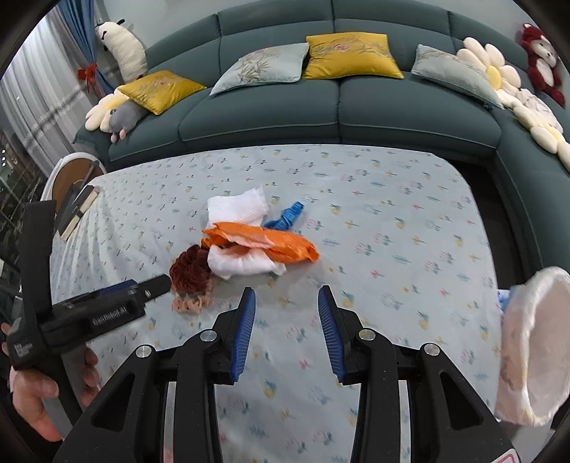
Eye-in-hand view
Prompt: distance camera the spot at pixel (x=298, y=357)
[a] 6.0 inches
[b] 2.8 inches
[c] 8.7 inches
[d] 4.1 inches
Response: [c]

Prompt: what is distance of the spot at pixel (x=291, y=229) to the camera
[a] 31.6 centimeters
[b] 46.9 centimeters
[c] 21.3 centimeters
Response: [a]

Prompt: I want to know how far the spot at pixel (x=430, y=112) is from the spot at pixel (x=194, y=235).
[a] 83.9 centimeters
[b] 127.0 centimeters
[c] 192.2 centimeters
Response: [a]

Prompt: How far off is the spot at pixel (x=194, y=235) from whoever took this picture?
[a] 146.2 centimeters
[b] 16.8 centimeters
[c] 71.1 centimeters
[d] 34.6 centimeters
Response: [d]

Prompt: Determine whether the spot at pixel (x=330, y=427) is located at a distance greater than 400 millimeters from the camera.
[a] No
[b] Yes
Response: [a]

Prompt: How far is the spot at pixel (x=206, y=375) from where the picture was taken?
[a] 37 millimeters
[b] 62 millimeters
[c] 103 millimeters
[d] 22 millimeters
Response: [b]

